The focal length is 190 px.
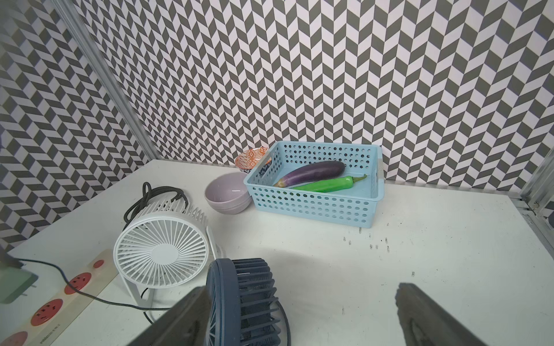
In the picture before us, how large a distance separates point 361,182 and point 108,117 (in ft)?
2.787

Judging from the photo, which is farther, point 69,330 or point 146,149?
point 146,149

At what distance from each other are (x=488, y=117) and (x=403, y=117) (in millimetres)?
156

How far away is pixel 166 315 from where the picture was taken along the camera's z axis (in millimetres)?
69

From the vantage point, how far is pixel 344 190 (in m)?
0.492

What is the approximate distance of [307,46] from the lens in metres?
0.424

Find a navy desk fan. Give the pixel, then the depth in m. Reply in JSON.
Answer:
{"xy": [240, 300], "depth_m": 0.191}

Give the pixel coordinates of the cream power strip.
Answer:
(59, 302)

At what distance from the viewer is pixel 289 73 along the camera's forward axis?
1.532 feet

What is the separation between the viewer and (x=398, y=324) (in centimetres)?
27.8

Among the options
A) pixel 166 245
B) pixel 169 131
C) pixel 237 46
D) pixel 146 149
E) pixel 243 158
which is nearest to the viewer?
pixel 166 245

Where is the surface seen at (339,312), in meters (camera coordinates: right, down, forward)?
(0.076, 0.189, 0.295)

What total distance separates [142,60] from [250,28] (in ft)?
1.198

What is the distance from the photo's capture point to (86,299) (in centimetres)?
33.9

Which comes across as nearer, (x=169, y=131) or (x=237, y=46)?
(x=237, y=46)

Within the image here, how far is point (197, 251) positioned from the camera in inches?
12.75

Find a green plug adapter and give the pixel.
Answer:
(13, 284)

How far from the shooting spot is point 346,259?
14.25 inches

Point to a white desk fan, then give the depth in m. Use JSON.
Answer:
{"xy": [161, 249], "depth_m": 0.304}

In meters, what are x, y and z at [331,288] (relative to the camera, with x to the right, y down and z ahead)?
(0.070, 0.169, 0.325)

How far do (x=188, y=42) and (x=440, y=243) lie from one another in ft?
2.348
